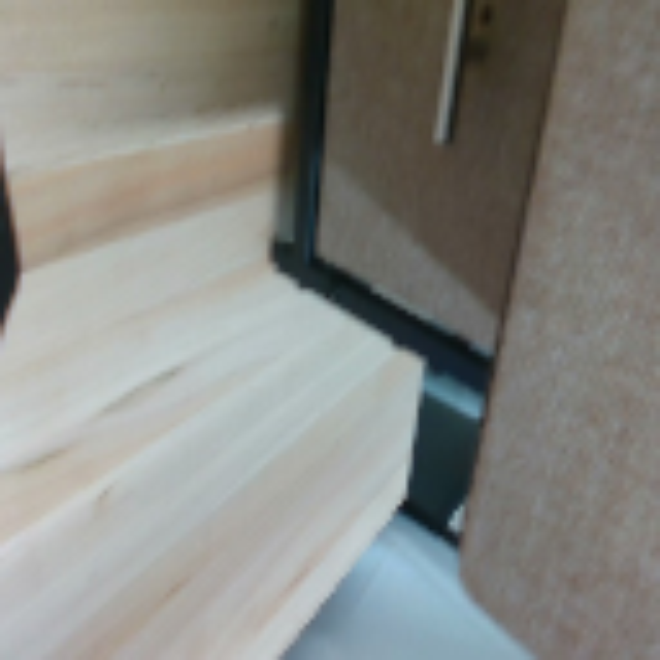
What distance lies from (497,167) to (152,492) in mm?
260

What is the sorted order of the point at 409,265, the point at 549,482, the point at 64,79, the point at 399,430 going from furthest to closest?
the point at 399,430
the point at 409,265
the point at 64,79
the point at 549,482

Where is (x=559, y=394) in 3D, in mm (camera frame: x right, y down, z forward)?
(70, 15, 197)

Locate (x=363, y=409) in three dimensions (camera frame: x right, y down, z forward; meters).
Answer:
(0.033, 0.062, 0.645)

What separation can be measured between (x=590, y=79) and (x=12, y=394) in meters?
0.272

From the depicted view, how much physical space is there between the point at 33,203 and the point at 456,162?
23.1cm

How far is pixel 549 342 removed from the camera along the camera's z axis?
196mm

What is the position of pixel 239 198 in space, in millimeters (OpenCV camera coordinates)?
(-60, -64, 417)

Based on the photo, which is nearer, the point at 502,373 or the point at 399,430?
the point at 502,373

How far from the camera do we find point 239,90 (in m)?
0.396

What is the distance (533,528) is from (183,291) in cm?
24.9

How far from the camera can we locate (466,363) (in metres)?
0.396

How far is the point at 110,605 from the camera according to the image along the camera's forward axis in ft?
1.312

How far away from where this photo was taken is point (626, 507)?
0.629 feet

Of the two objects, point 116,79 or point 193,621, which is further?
point 193,621

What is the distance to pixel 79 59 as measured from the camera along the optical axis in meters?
0.302

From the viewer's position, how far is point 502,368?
8.13 inches

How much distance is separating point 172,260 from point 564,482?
0.253 metres

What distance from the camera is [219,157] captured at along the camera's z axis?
392mm

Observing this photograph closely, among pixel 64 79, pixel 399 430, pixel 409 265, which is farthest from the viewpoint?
pixel 399 430

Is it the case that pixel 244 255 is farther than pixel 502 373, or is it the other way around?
pixel 244 255

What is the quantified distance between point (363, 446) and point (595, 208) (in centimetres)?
49.9

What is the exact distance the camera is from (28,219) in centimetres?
29.7
